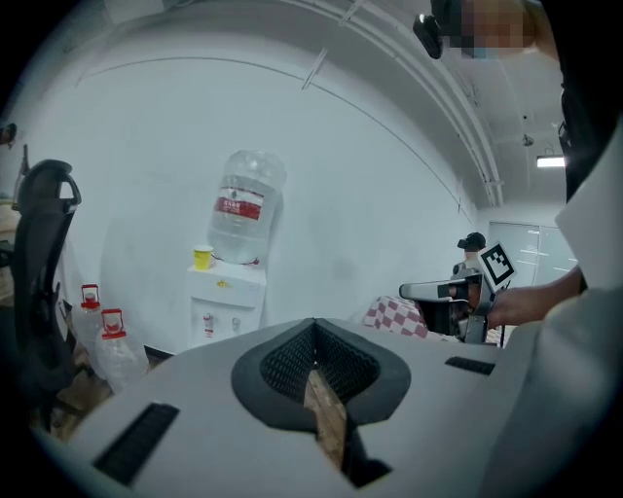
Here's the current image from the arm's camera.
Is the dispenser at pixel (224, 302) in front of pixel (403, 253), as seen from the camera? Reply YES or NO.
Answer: YES.
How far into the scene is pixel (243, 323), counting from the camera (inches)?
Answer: About 21.1 in.
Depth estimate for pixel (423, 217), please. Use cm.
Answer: About 124.3 cm.
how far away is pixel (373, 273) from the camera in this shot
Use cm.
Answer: About 106.9 cm.
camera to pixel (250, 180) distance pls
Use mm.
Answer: About 493 mm.
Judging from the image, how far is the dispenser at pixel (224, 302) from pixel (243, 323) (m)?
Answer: About 0.137 m.
